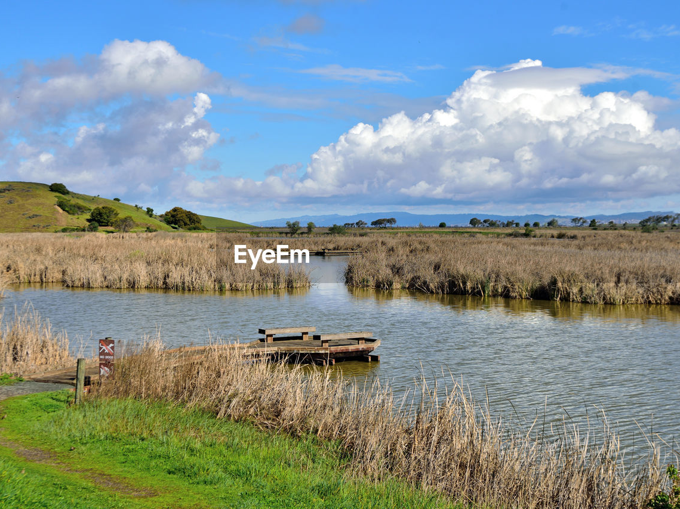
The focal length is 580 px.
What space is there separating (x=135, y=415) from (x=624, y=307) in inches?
915

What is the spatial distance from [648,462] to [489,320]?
14917mm

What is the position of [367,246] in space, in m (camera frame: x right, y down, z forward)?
(2.73, -0.80, 57.30)

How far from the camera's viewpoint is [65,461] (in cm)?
676

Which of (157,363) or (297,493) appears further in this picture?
(157,363)

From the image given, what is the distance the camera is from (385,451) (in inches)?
312

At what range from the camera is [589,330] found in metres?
20.3

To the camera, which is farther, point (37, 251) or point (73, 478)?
point (37, 251)

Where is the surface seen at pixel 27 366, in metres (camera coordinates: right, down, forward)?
(-6.23, 2.23, 11.37)

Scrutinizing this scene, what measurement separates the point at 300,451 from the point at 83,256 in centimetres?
3093

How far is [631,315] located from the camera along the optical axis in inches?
928

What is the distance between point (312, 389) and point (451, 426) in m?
2.57

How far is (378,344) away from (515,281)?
14835 millimetres

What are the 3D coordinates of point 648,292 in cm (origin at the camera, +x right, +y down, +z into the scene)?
(1404, 175, 2643)

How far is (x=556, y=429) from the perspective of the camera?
993 centimetres

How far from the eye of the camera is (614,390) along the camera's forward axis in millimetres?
12629

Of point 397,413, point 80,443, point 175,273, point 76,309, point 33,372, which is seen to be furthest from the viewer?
point 175,273

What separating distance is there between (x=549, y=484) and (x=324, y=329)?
12894 millimetres

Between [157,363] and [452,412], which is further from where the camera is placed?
[157,363]

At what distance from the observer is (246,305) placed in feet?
82.2

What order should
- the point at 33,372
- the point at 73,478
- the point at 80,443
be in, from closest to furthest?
1. the point at 73,478
2. the point at 80,443
3. the point at 33,372

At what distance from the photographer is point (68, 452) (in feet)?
23.2

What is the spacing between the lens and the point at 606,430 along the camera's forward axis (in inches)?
369
